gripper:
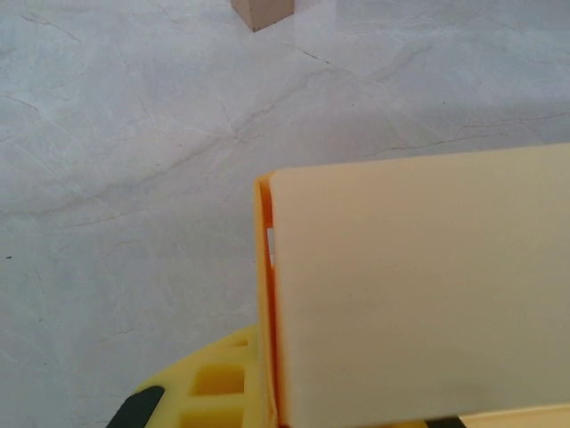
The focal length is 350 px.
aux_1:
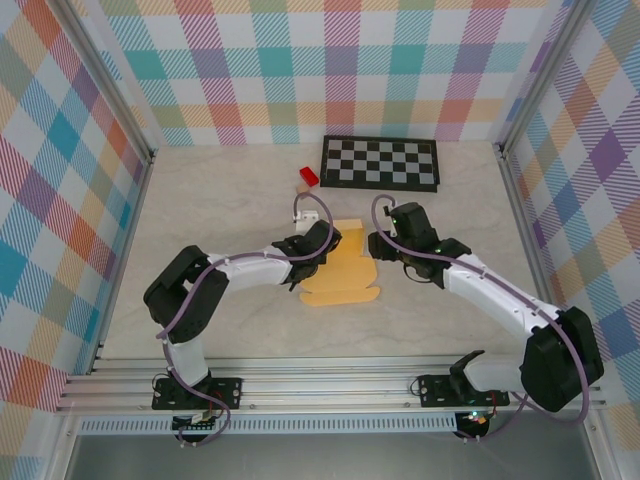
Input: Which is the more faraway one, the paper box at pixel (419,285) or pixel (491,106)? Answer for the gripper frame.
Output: Pixel (491,106)
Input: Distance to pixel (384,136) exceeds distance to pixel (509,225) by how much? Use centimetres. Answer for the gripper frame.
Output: 11.0 centimetres
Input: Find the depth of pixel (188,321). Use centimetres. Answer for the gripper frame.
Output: 15.3 centimetres
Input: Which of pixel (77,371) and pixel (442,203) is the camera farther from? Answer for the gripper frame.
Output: Pixel (77,371)
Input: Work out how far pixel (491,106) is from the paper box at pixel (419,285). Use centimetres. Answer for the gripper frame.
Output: 16.2 centimetres
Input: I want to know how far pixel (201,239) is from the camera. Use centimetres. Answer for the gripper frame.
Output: 16.6 centimetres
